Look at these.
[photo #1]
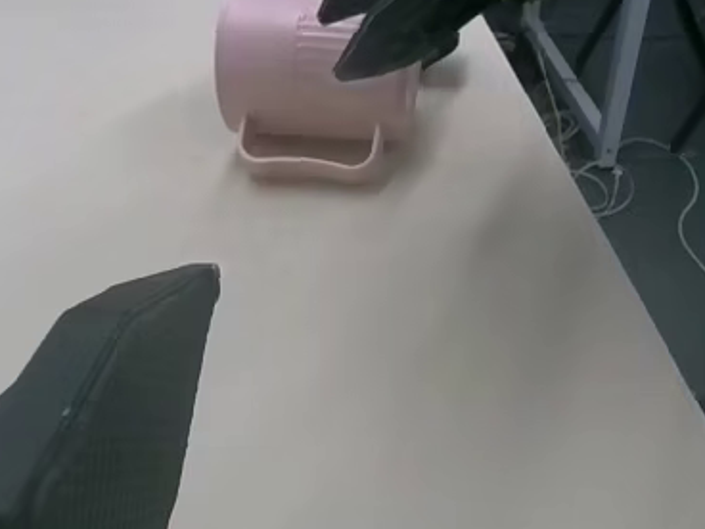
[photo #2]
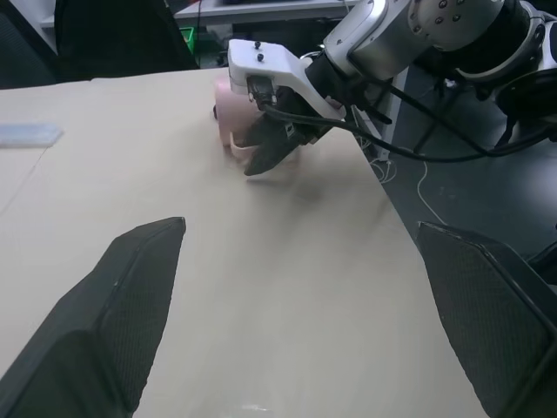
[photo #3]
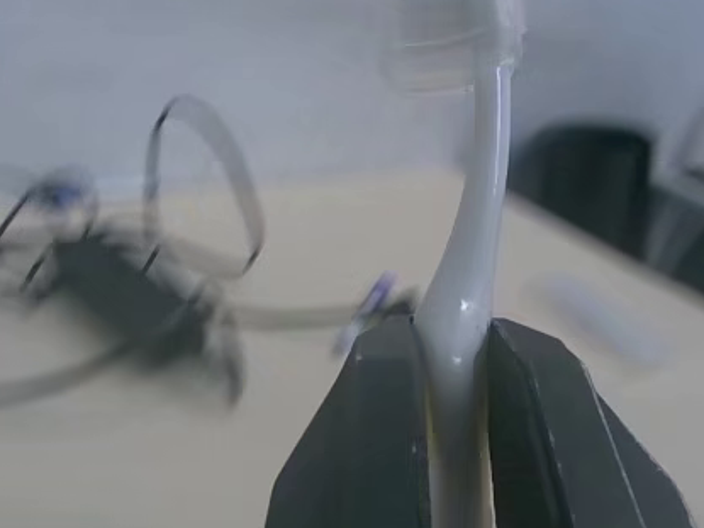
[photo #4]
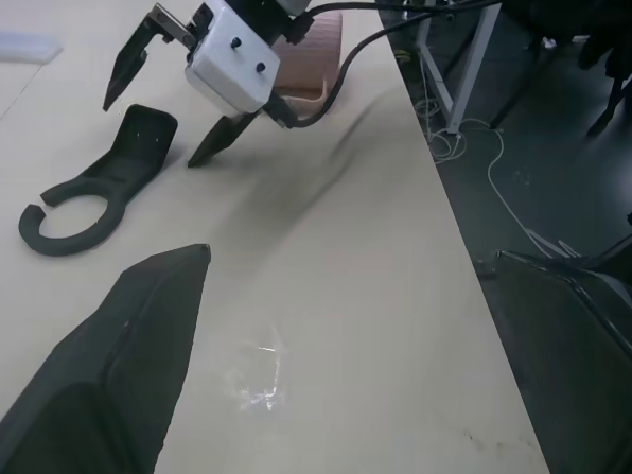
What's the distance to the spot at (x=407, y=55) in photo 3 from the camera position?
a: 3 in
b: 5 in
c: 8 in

b

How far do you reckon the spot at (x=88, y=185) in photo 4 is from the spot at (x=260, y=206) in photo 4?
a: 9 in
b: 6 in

b

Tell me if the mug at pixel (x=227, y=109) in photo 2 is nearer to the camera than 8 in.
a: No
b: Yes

a

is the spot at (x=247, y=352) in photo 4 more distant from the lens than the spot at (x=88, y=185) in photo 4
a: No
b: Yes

a

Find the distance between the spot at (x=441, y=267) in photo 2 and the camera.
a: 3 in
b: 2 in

a

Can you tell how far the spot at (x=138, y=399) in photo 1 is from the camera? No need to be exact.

3 in

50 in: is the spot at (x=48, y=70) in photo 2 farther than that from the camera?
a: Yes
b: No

b

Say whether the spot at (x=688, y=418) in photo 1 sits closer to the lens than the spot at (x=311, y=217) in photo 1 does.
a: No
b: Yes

b

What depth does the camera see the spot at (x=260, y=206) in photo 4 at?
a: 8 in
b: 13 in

b

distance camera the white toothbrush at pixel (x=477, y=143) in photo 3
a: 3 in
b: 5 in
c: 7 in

b

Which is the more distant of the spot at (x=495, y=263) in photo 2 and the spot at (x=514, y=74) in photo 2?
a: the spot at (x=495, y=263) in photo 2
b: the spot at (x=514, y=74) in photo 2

b

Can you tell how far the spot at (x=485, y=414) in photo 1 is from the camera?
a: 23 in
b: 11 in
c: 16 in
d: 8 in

b

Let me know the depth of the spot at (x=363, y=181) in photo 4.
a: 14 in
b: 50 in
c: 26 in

a

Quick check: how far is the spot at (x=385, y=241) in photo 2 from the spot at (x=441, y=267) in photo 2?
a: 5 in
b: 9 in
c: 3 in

b

